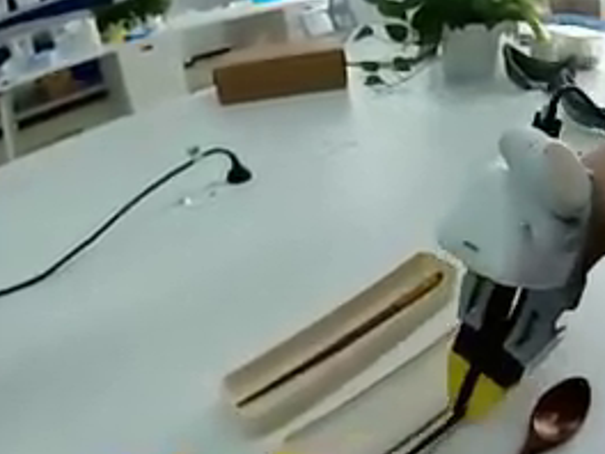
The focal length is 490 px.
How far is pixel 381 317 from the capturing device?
1.394ft

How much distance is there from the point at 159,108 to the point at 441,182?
806mm

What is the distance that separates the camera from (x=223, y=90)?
106.9cm

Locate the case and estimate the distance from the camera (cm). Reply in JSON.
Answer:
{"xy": [333, 335], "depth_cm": 41.0}

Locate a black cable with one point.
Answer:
(81, 241)

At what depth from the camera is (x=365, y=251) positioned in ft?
1.73

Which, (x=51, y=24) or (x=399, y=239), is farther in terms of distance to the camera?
(x=51, y=24)

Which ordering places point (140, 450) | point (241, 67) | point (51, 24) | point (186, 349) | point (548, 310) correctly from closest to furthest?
point (548, 310) < point (140, 450) < point (186, 349) < point (241, 67) < point (51, 24)

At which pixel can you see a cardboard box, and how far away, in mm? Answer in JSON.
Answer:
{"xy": [280, 67], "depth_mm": 1043}

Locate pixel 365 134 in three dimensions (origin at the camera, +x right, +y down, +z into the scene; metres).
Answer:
(0.110, -0.159, 0.822)

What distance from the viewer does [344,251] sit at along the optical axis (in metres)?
0.53

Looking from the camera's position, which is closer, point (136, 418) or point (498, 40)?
point (136, 418)

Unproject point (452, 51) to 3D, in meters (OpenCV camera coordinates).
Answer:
(0.347, -0.394, 1.013)

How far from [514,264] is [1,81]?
3.55 metres

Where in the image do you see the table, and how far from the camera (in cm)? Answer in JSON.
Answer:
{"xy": [101, 345], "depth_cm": 44.3}

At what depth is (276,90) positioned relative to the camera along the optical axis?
107.1cm

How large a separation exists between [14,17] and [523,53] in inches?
222.22

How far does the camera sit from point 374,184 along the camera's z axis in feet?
2.15

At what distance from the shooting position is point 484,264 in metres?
0.23

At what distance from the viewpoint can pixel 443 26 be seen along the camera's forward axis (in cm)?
97.6

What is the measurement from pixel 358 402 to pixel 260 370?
0.08 meters
